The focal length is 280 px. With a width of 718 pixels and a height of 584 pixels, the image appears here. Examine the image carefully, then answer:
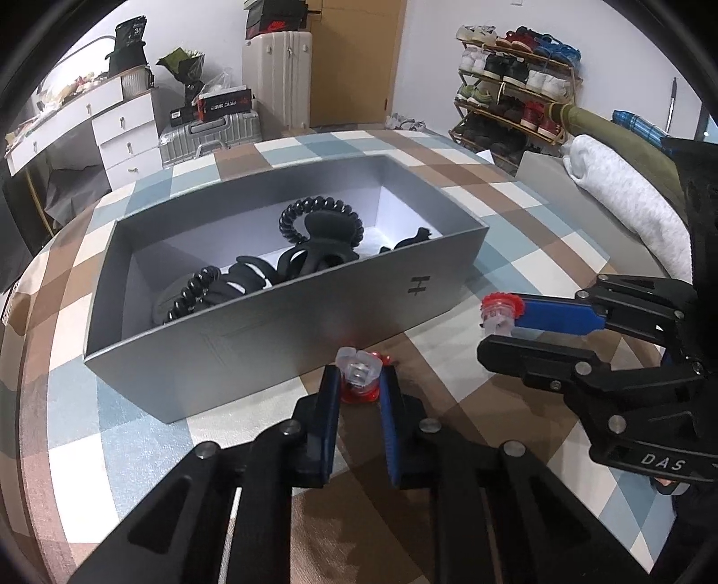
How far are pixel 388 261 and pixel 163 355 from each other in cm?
8.8

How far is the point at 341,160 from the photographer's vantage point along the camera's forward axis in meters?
0.158

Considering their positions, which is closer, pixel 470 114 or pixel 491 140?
pixel 491 140

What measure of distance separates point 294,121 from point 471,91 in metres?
0.988

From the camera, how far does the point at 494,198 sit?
0.957 feet

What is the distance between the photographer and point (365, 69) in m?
1.516

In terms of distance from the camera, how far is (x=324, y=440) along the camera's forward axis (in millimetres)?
75

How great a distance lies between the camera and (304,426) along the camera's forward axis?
0.080m

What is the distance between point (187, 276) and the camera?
0.156 metres

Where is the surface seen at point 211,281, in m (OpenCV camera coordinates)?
(-0.066, -0.011, 0.110)

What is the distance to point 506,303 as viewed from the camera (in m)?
0.122

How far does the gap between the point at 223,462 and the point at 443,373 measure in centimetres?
11.4

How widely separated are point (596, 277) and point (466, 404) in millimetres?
244

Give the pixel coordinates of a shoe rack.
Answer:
(516, 85)

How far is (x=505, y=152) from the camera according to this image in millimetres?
1140

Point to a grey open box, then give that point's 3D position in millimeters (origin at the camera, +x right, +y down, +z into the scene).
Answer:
(278, 333), at (-30, 10, 99)

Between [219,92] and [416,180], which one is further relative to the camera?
[219,92]

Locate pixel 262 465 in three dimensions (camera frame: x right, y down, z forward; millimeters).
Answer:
(-25, 42, 61)

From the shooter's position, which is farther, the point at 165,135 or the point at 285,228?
the point at 165,135
